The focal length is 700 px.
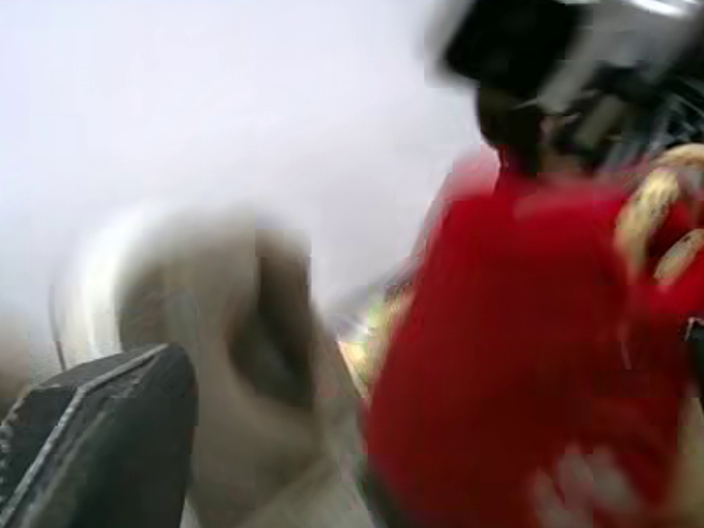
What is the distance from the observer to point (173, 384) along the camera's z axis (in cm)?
9.2

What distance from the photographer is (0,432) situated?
0.070m

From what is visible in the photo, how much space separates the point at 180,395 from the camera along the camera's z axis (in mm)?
94

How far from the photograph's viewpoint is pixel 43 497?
60 millimetres

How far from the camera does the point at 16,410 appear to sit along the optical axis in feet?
0.242

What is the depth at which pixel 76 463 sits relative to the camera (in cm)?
6.4

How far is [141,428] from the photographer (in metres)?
0.077

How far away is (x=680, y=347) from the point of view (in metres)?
0.100
